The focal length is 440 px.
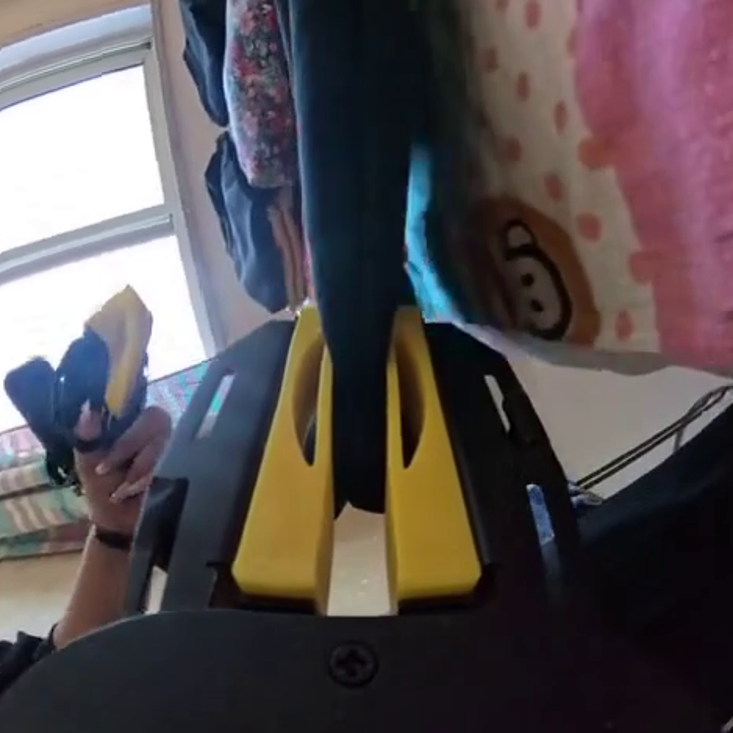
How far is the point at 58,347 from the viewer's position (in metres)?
1.350

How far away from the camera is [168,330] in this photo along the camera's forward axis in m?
1.445

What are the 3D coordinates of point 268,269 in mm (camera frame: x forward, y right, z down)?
(622, -146, -142)

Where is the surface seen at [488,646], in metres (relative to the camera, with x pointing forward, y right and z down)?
(0.049, 0.016, 0.036)

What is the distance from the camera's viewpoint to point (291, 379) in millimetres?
93

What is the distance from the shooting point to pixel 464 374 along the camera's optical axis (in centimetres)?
9.6

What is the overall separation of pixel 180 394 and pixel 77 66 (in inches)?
53.72

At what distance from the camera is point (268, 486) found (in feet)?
0.243

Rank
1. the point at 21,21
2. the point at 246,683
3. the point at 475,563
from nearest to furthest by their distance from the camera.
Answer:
1. the point at 246,683
2. the point at 475,563
3. the point at 21,21

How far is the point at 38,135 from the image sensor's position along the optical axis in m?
1.246

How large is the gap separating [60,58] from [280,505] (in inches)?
77.86

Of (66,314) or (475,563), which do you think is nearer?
(475,563)

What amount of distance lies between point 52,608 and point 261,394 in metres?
1.472

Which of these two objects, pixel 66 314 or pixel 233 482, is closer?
pixel 233 482

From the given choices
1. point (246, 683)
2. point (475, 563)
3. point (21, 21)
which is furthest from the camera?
point (21, 21)

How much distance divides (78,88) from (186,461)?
6.321 feet

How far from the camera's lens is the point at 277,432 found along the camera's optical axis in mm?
83

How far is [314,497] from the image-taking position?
0.240 feet

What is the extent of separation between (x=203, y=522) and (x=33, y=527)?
5.289 ft

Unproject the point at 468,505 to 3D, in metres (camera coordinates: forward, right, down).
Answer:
(0.073, 0.017, 0.024)

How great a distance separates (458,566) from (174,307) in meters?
1.560

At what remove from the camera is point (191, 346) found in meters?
1.464

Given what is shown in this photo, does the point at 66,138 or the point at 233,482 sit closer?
the point at 233,482
